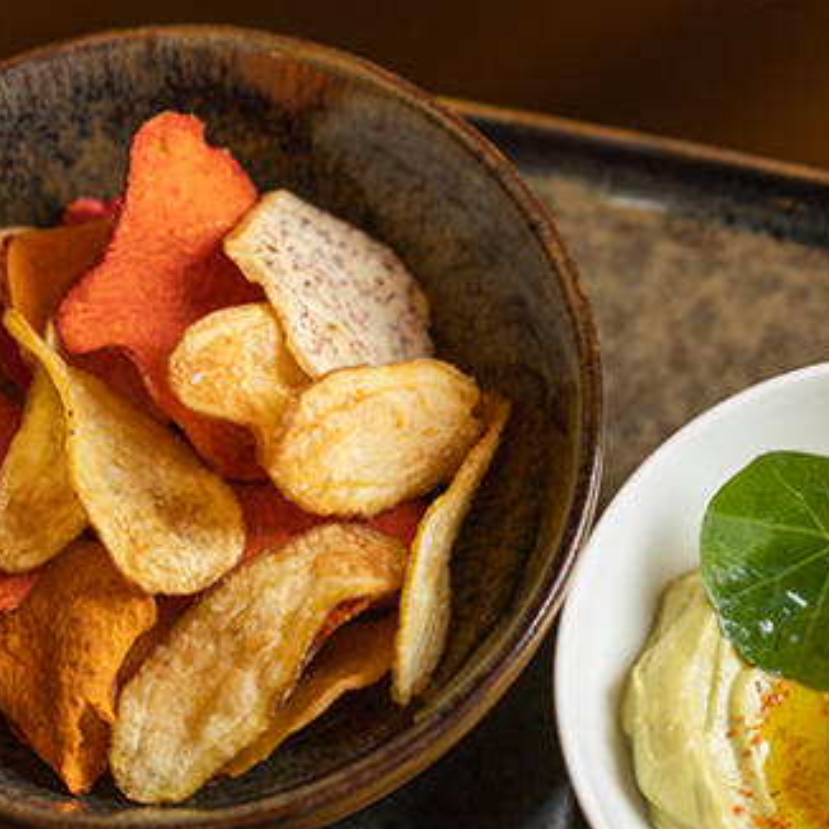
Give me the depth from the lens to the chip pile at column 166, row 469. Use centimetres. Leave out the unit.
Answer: 38.7
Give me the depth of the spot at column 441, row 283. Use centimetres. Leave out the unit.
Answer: 40.8
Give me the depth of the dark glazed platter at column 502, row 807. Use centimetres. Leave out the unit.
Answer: 39.9
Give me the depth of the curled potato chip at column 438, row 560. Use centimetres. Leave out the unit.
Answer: 37.8
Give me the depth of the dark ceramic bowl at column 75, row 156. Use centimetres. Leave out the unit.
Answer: 41.6
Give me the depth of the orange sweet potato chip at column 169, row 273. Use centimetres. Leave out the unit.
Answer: 39.2
